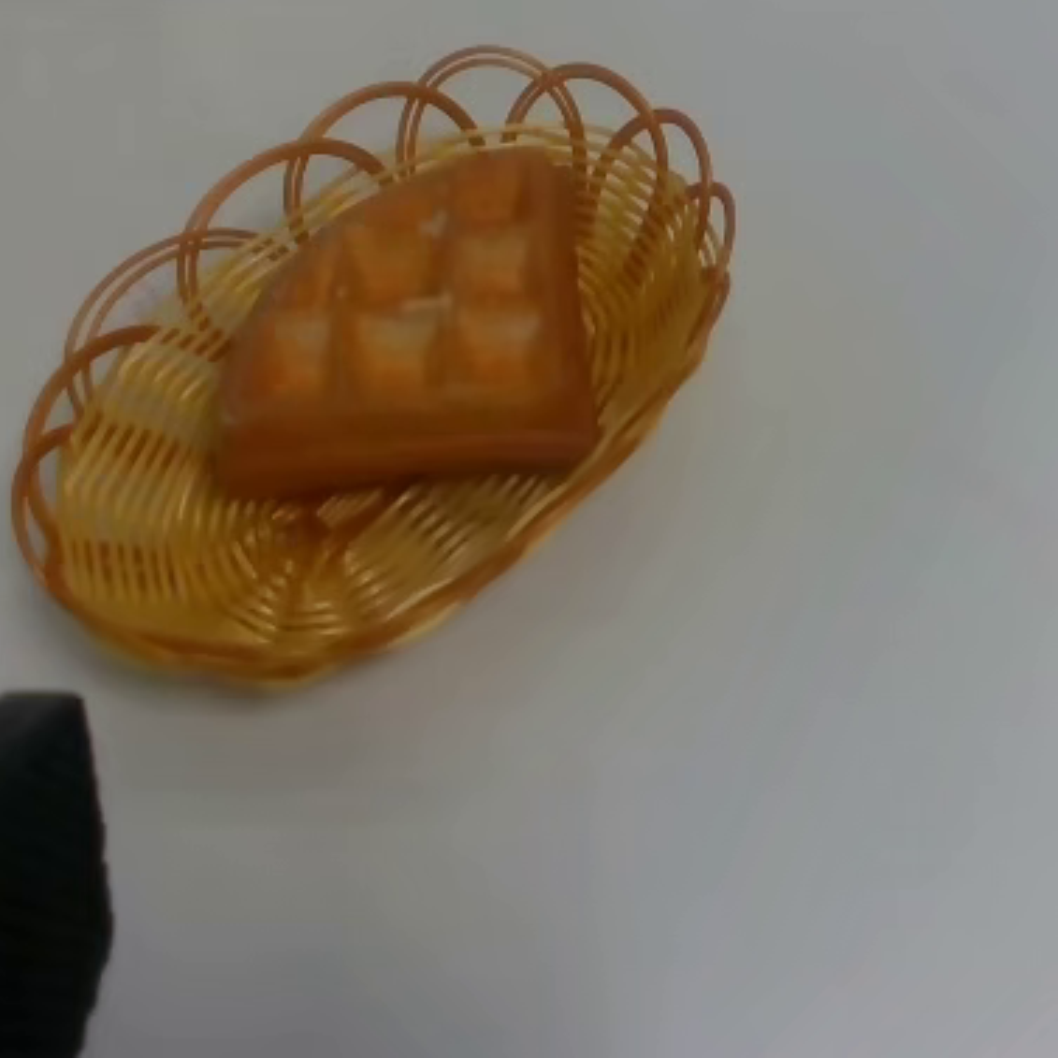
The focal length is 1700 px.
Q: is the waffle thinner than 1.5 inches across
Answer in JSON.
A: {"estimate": false}
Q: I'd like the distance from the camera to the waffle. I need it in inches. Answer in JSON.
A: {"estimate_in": 14.7}
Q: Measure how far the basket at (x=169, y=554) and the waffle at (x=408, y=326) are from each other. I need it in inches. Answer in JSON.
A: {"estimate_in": 2.9}
